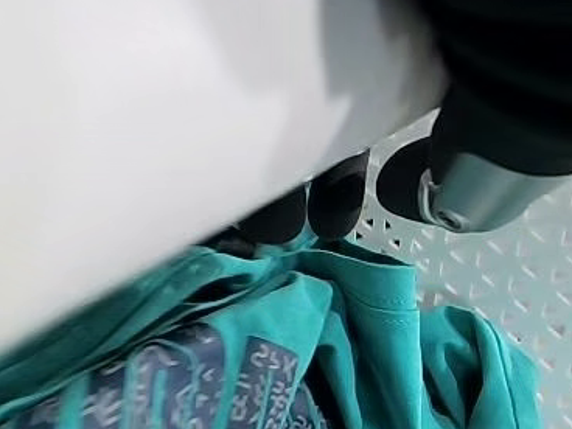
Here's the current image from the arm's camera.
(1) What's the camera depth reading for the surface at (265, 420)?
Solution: 13.6 centimeters
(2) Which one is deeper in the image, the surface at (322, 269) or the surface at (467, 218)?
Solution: The surface at (322, 269)
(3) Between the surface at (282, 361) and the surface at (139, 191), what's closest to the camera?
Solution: The surface at (139, 191)
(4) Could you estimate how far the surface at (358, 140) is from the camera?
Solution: 7.7 centimeters
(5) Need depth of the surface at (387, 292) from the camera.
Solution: 17.7 centimeters
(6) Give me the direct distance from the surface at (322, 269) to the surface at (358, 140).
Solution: 11.2 centimeters
